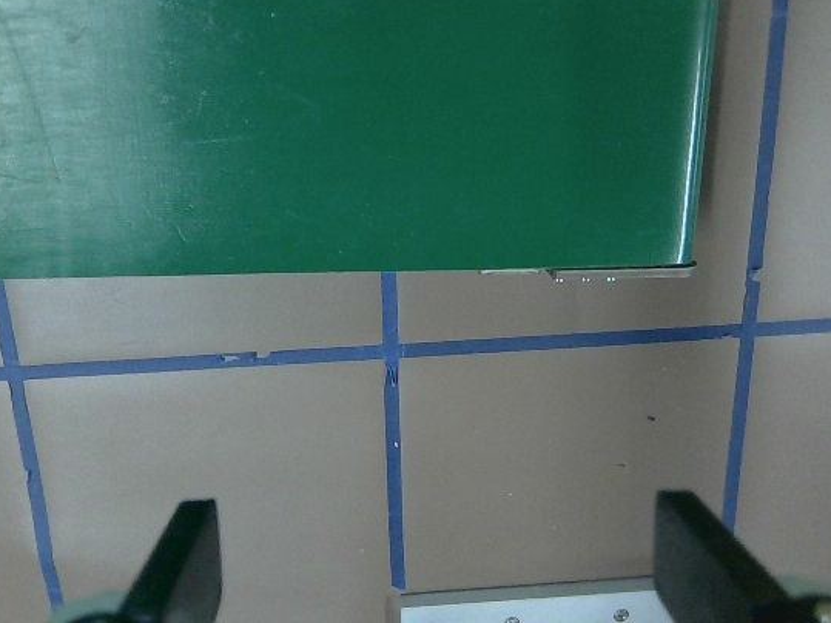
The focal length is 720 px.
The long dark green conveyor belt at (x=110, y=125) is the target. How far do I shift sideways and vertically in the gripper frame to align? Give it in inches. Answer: 5.8 in to the left, then 3.9 in up
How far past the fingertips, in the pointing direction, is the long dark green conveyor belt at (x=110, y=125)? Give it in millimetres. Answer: 211 mm
